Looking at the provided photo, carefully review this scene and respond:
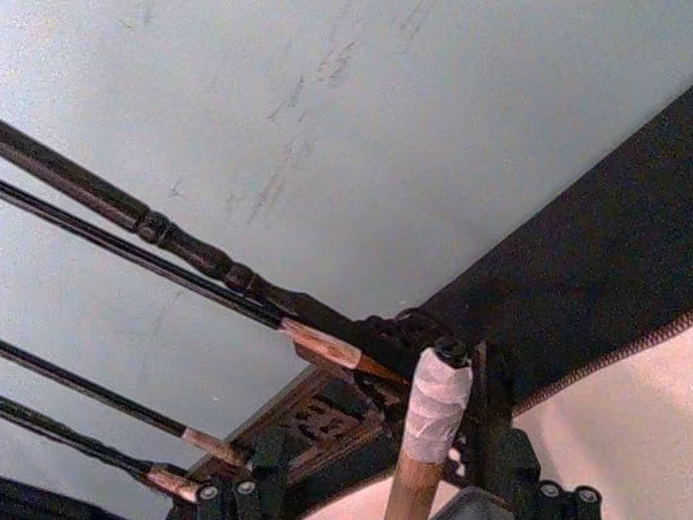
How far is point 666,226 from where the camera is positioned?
0.823 feet

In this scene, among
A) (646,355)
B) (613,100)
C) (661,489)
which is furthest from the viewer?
(613,100)

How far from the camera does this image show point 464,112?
1.096 feet

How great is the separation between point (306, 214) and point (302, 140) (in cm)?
6.4

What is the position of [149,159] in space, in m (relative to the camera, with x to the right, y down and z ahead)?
(-0.147, -0.075, 0.404)

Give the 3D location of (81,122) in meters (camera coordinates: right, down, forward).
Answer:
(-0.192, -0.099, 0.392)

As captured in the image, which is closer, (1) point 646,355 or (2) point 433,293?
(1) point 646,355

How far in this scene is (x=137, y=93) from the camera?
1.206 feet

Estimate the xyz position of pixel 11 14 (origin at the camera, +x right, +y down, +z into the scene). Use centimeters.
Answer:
(-21.0, -15.4, 34.4)

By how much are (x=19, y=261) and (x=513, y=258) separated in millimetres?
453

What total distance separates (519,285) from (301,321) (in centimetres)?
16.8

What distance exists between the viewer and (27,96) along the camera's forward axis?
384 millimetres

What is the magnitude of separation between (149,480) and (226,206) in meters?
0.210

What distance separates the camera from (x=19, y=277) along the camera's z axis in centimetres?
53.2

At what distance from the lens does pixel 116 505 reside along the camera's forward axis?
95.2 cm

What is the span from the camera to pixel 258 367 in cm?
57.0

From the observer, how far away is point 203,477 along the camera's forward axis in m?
0.386

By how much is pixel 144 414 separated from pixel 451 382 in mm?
237

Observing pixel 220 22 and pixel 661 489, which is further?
pixel 220 22

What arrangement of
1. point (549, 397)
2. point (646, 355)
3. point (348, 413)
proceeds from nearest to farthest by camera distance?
point (646, 355) < point (549, 397) < point (348, 413)

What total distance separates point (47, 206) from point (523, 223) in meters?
0.300

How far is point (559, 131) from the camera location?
13.01 inches

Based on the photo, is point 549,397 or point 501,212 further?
point 501,212
